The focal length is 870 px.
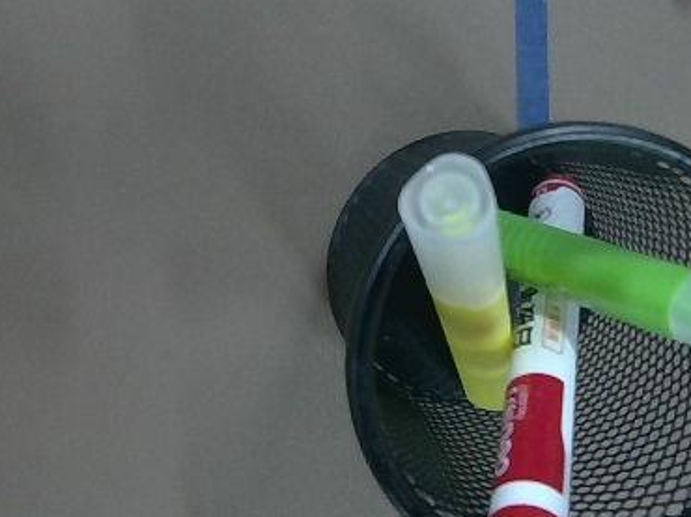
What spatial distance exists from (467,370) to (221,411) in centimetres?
10.5

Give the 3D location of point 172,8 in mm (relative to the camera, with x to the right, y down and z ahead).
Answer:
(-47, -68, 237)

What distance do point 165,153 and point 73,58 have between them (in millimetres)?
34

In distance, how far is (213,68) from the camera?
0.241m

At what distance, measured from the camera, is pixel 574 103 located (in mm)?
253

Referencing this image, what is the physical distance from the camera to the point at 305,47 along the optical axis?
242mm

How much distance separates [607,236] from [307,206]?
0.278ft

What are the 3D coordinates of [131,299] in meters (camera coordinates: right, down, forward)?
(-0.059, 0.011, 0.250)

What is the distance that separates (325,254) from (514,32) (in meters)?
0.085

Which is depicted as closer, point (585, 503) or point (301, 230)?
point (585, 503)

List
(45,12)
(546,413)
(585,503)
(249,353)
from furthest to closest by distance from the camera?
(249,353) > (45,12) > (585,503) > (546,413)

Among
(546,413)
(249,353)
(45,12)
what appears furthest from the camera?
(249,353)

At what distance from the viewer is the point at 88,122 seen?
0.240 meters

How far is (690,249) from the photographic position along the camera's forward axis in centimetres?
19.4

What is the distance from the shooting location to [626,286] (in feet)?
0.511

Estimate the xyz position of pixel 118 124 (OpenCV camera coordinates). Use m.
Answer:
(-0.061, -0.037, 0.241)

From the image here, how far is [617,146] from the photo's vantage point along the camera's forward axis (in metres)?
0.166

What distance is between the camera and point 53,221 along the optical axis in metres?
0.244

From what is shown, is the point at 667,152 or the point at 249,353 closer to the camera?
the point at 667,152

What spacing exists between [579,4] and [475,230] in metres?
0.146

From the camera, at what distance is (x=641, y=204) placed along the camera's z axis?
20.1cm

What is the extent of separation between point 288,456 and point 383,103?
10.7cm
